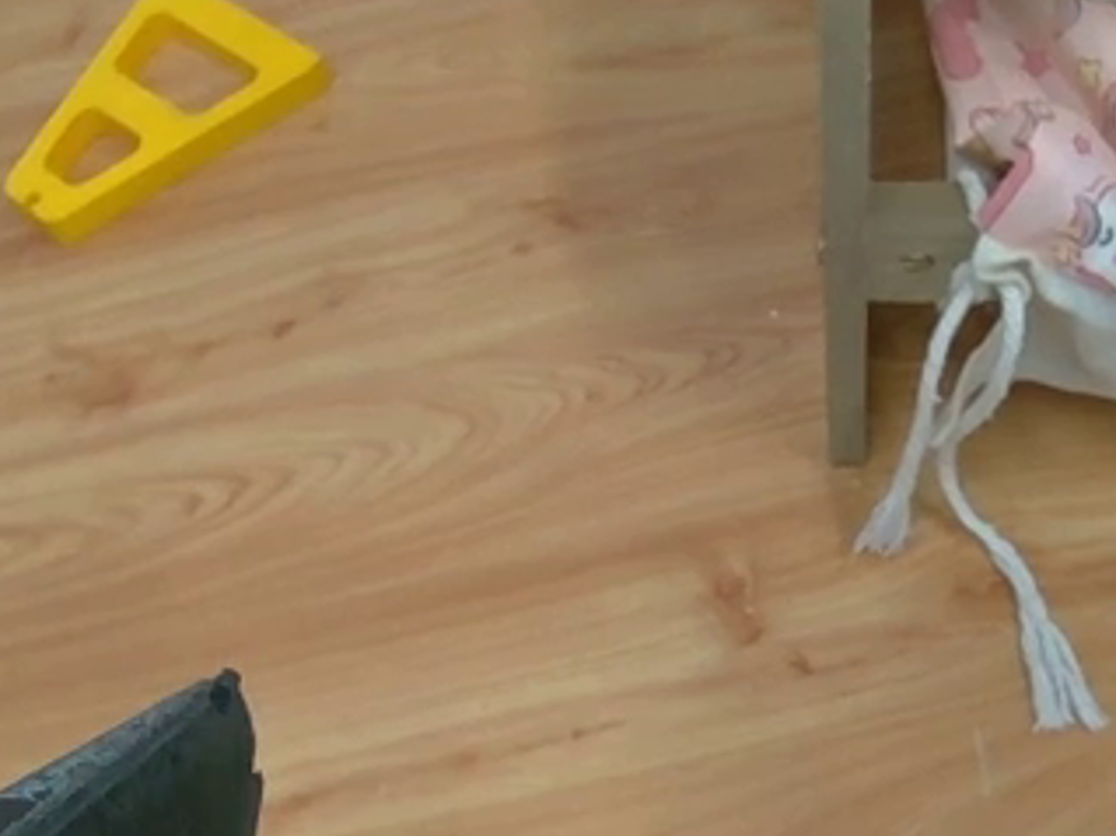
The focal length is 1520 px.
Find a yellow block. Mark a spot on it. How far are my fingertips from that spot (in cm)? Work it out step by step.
Where the fingertips would meet: at (691, 712), depth ≈ 14.9 cm
Yellow block: at (117, 103), depth ≈ 61.6 cm
Forward = object depth − fingertip depth = 61.6 − 14.9 = 46.7 cm
Right of the fingertips ≈ -23.9 cm
Down from the fingertips ≈ -19.4 cm
Total distance = √(forward² + right² + down²) = √(46.7² + (-23.9)² + (-19.4)²) = 55.9 cm
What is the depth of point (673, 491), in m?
0.530
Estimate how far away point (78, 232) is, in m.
0.603
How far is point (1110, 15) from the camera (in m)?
0.425
